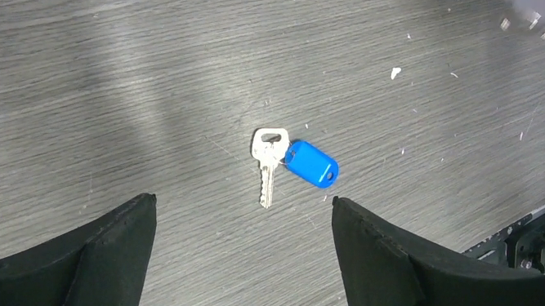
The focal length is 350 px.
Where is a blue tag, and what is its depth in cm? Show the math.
Pixel: (310, 164)
Edge pixels: (303, 179), (320, 151)
Apparent span = √((320 - 303)² + (179 - 151)²) = 33 px
True span ≈ 2.2 cm
Depth = focal length × true span / apparent span = 350 × 2.2 / 33 = 23.3 cm
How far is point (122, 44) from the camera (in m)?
0.18
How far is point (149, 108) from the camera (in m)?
0.19
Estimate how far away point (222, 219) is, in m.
0.22
